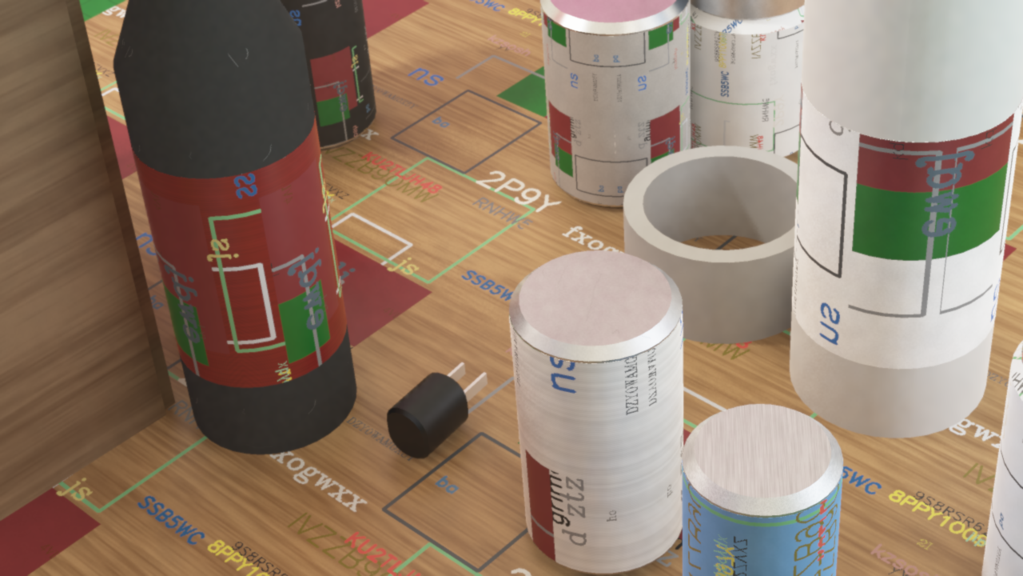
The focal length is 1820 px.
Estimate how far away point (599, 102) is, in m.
0.897
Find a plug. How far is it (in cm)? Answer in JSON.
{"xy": [431, 412], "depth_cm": 79.0}
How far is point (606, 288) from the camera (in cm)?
69.3
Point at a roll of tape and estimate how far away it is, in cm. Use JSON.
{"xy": [719, 207], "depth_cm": 90.6}
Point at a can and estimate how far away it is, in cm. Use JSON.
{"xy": [599, 410], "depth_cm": 68.1}
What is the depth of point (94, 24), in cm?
112.8
